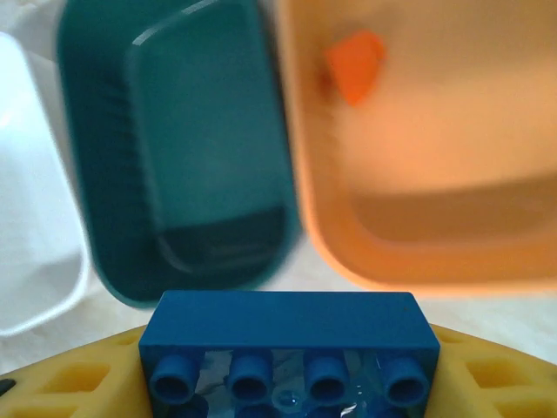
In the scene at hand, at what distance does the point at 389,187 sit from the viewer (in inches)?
9.11

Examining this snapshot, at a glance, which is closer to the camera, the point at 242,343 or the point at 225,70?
the point at 242,343

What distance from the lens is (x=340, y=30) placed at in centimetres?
23.9

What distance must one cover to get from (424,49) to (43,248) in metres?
0.400

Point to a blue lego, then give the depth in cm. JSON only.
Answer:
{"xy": [289, 334], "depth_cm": 7.3}

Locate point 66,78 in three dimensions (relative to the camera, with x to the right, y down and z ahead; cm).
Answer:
(-16.1, -10.1, 25.7)

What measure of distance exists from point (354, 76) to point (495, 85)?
0.086 metres

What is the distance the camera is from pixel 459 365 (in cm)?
6.8

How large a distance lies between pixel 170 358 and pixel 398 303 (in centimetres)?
5.4

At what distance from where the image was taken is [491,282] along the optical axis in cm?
16.1

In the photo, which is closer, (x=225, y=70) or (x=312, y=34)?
(x=312, y=34)

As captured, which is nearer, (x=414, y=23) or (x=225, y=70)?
(x=414, y=23)

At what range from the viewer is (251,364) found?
0.070 metres

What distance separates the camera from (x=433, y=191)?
222 millimetres

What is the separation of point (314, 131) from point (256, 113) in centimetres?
7.1

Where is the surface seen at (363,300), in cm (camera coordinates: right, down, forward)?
(2.1, 2.1, 8.4)

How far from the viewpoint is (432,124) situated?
0.726 feet

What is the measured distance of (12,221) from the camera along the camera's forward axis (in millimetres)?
361
